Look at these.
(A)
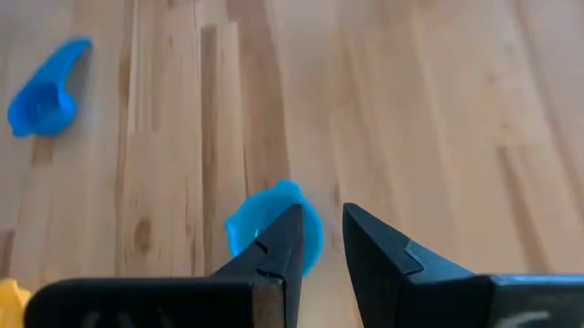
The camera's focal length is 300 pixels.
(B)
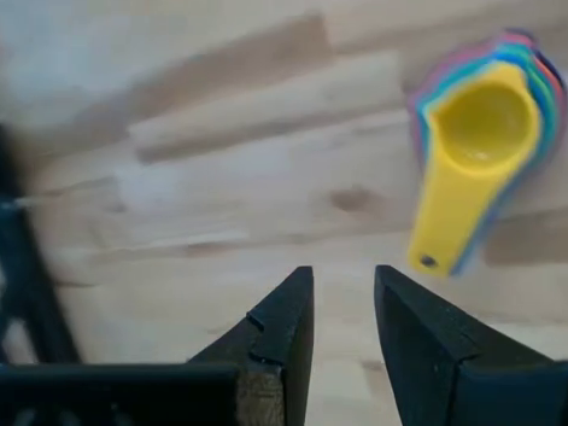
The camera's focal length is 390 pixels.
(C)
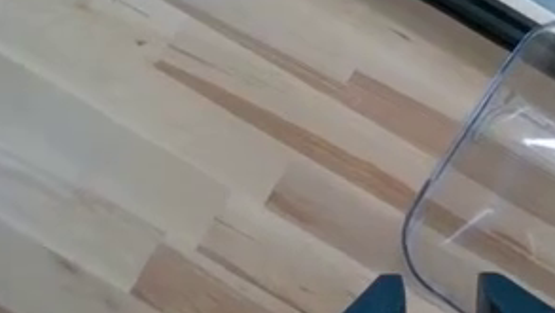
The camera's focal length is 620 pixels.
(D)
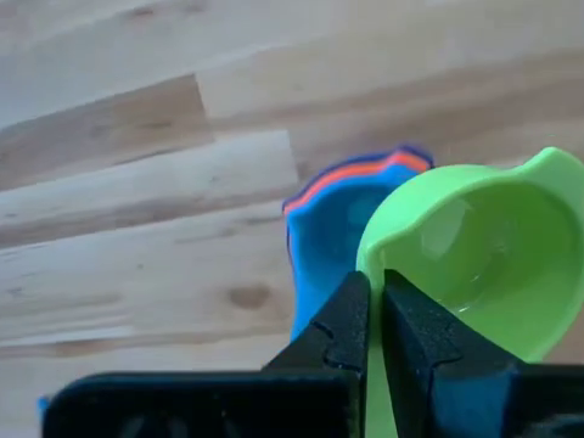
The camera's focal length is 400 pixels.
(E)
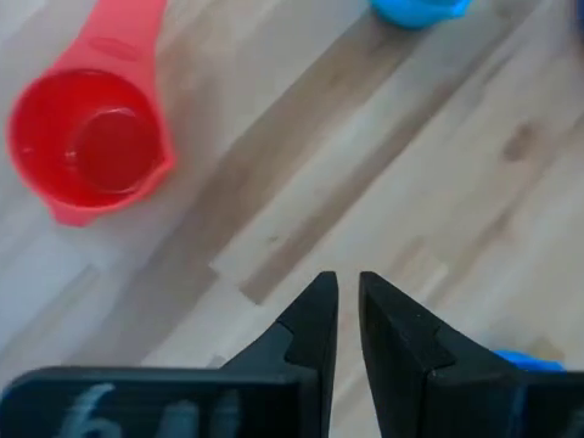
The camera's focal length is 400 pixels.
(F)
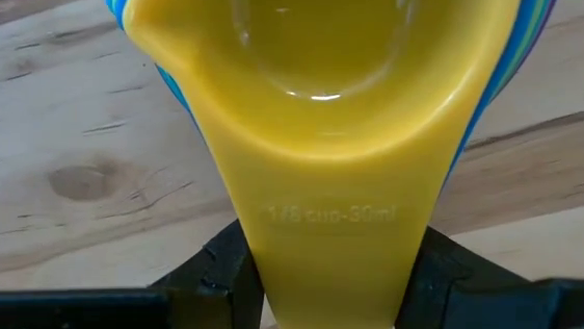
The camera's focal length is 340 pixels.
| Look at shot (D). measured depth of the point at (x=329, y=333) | 6.8cm |
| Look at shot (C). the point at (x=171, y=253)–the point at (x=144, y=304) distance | 3.6cm |
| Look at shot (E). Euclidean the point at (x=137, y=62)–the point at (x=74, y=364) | 18.9cm |
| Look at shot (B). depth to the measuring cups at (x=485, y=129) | 21.3cm |
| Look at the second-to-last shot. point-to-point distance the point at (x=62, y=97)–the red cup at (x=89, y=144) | 3.4cm |
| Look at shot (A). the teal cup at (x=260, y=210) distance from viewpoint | 24.3cm |
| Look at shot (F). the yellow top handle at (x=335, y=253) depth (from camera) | 7.2cm |
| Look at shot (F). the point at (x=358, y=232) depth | 6.8cm |
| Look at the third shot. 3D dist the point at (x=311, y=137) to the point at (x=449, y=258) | 12.5cm |
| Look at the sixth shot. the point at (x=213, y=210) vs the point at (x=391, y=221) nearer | The point at (x=391, y=221) |
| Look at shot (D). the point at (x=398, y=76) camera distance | 21.3cm |
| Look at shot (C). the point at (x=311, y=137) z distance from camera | 42.4cm |
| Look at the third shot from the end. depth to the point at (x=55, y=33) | 27.3cm |
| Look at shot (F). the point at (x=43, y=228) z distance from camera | 15.3cm |
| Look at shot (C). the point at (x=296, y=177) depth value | 41.8cm |
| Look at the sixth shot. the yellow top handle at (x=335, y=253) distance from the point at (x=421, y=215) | 1.9cm |
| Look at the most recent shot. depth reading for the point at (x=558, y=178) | 14.6cm |
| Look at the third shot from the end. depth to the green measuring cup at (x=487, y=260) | 12.7cm |
